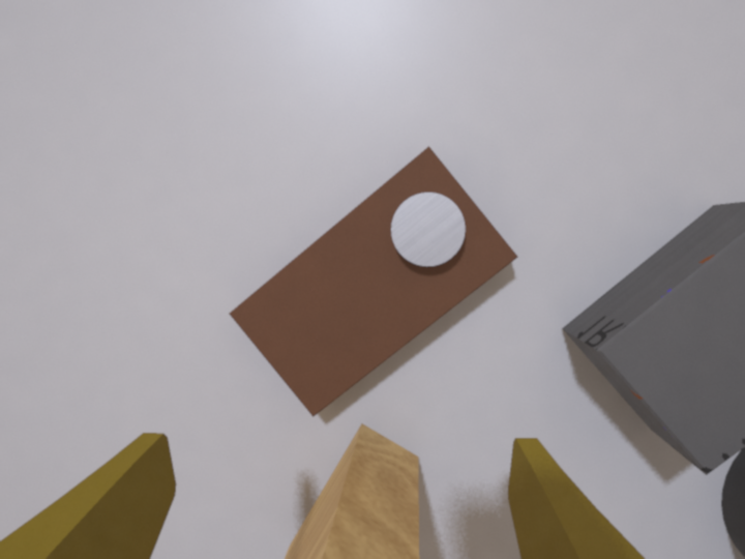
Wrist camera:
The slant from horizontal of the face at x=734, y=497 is 90 deg.
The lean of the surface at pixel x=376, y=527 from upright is 0 deg.
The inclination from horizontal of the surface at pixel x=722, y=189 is 0 deg.
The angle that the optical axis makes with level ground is 83 deg.
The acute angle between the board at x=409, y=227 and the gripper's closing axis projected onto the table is 39 deg.
